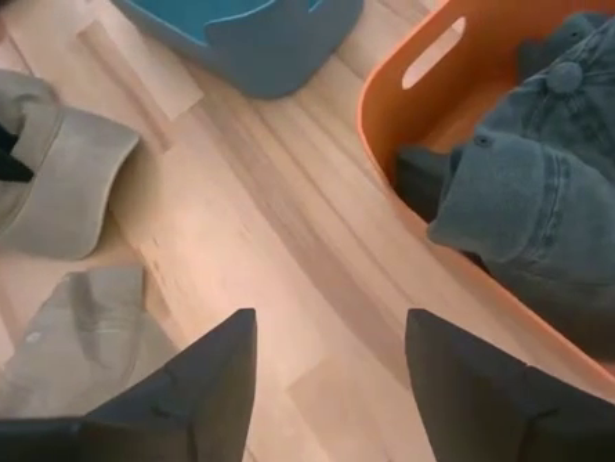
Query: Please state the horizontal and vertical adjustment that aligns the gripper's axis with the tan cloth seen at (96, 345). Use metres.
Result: 0.159 metres to the left, then 0.126 metres down.
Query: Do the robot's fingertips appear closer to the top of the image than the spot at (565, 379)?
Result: Yes.
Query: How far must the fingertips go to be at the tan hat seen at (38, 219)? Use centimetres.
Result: 37.6 centimetres.
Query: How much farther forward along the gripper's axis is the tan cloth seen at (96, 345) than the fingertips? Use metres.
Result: 0.191 metres.
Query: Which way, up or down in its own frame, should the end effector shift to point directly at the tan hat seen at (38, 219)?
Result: Down.
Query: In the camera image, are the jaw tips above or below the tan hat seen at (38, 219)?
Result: Below.
